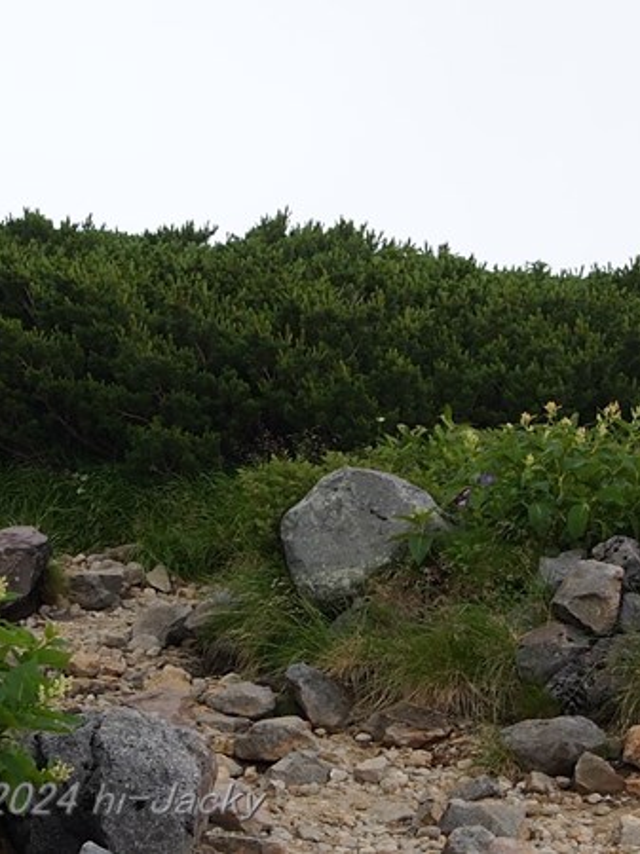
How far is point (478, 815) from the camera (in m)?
5.969
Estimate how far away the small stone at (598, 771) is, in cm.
638.3
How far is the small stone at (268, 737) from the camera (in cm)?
680.5
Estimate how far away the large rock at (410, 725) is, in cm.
700.4
